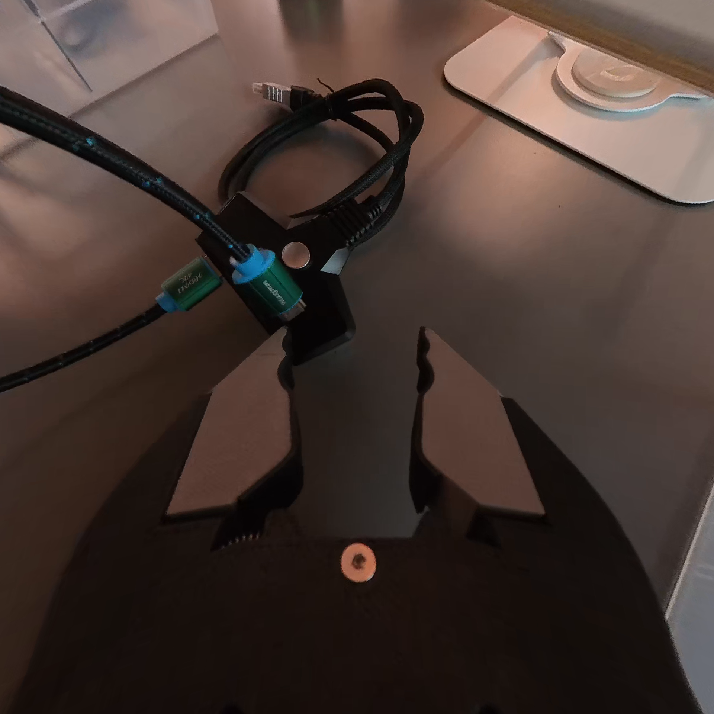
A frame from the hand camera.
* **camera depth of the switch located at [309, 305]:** 15cm
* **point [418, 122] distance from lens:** 18cm
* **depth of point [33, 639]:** 13cm
